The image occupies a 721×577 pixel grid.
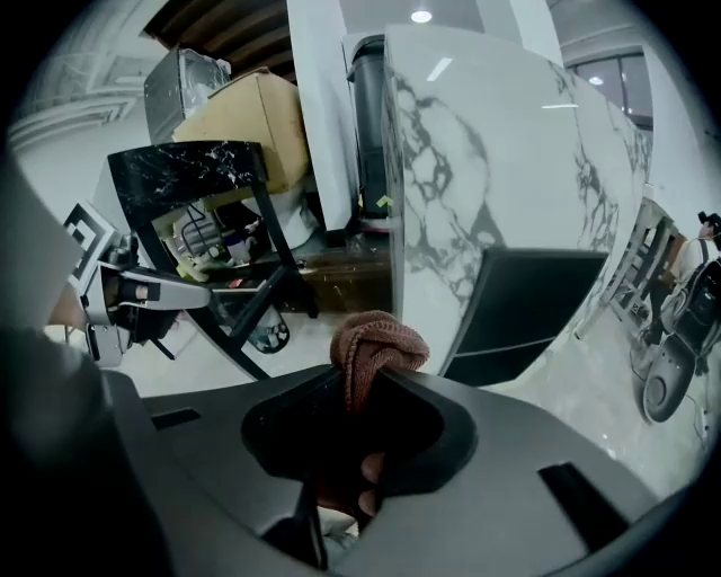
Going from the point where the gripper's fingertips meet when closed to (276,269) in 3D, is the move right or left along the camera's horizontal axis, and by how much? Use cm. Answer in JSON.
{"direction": "left", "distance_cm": 35.3}

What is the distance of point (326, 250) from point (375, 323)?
0.863 meters

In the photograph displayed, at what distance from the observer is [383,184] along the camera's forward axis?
771 millimetres

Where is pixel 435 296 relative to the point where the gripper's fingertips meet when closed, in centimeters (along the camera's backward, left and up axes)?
(-10.1, -10.1, 3.4)

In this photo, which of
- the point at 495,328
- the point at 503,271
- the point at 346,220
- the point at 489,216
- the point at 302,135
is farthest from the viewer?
the point at 346,220

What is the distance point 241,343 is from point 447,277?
21.23 inches

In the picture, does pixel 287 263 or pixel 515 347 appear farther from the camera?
pixel 287 263

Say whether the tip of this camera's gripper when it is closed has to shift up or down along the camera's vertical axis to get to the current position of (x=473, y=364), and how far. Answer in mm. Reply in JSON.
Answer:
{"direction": "down", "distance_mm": 122}

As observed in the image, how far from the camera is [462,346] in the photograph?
0.262 metres

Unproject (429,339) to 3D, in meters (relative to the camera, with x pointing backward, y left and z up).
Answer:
(-0.262, -0.112, -0.095)

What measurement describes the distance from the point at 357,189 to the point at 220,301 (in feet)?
3.535

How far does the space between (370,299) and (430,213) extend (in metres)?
0.705

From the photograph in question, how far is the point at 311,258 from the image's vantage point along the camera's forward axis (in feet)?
2.834

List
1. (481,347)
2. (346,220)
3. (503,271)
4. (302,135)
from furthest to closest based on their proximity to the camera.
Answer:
(346,220) → (302,135) → (481,347) → (503,271)

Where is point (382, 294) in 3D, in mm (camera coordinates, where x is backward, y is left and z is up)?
(-813, -100, -60)

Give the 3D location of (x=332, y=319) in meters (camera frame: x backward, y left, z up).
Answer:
(-0.912, 0.157, -0.204)

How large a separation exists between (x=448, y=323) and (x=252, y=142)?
758 mm

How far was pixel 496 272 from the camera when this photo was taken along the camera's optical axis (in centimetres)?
17.1

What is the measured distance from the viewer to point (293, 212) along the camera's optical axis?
96.7 cm

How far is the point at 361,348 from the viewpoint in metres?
0.097

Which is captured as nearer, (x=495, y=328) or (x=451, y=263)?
(x=451, y=263)

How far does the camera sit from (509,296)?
19.0cm

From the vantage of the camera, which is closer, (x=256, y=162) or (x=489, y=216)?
(x=489, y=216)

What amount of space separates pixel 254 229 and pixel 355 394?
1322 millimetres

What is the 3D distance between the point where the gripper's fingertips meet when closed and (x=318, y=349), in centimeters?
74.1

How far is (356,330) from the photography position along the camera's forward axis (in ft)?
0.330

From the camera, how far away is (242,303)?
51.1 cm
